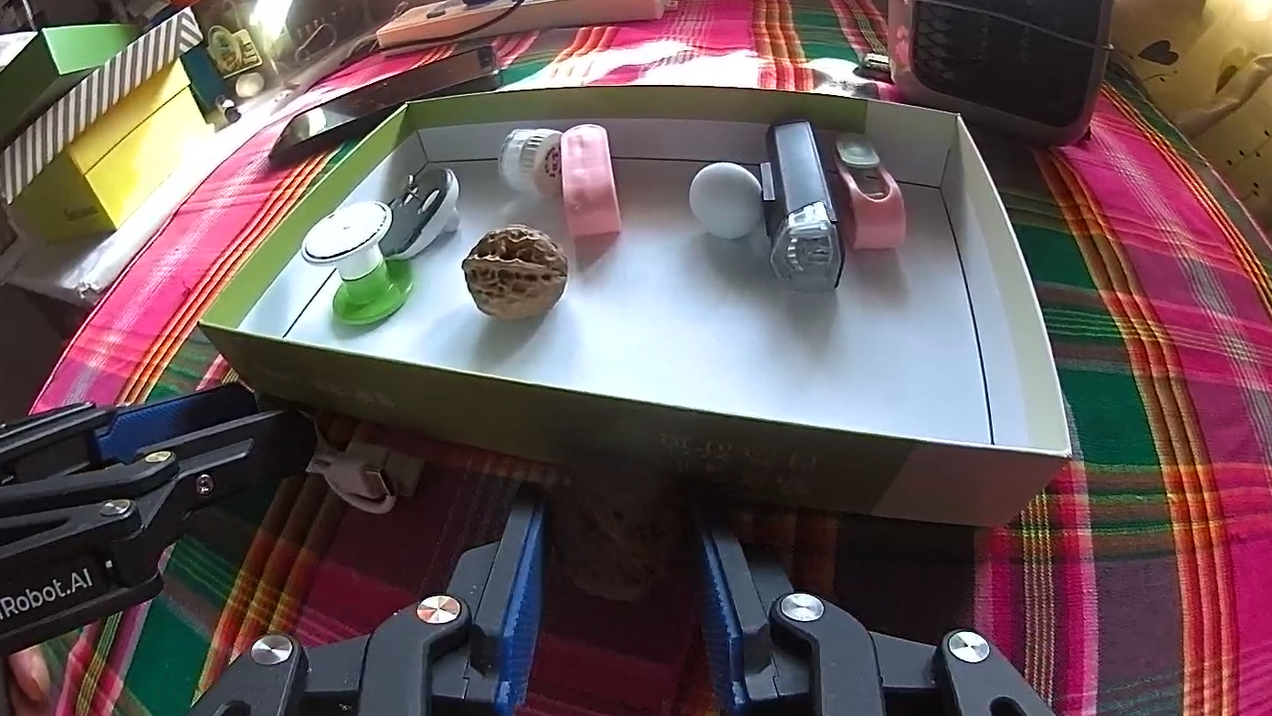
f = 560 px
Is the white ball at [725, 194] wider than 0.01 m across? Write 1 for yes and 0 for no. 1
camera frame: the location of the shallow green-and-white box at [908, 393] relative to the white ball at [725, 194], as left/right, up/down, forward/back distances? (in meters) right by 0.045, down by 0.063, back by 0.036
